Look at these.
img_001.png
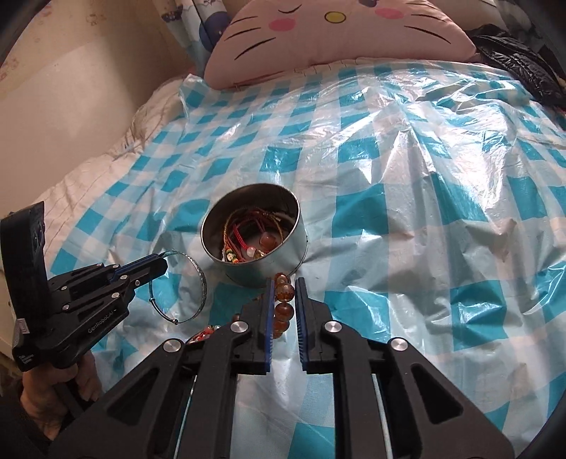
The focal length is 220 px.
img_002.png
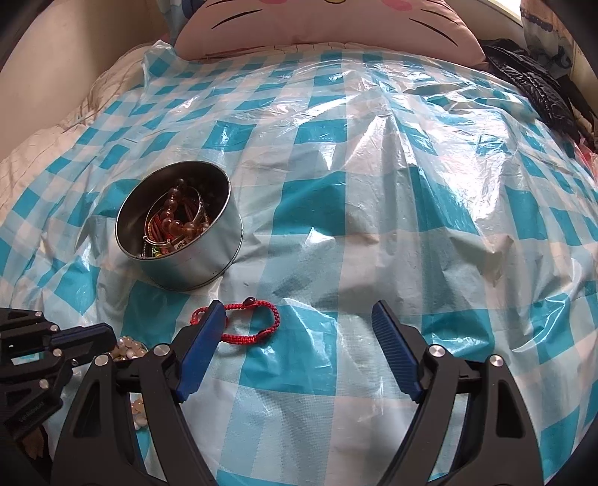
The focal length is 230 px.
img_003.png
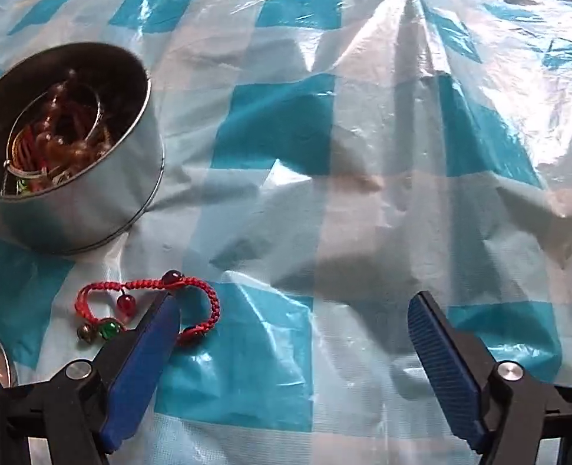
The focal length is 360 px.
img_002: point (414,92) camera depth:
34.6 centimetres
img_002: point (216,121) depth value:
26.5 centimetres
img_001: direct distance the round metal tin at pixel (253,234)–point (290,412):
17.7 centimetres
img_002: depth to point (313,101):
29.3 centimetres
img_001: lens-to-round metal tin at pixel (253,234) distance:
23.5 centimetres
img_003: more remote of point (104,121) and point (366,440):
point (104,121)
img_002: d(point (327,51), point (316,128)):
49.2 centimetres
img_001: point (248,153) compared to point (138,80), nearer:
point (248,153)
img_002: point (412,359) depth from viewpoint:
6.7 centimetres
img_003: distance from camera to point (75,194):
11.9 centimetres
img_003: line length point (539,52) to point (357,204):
21.3 centimetres
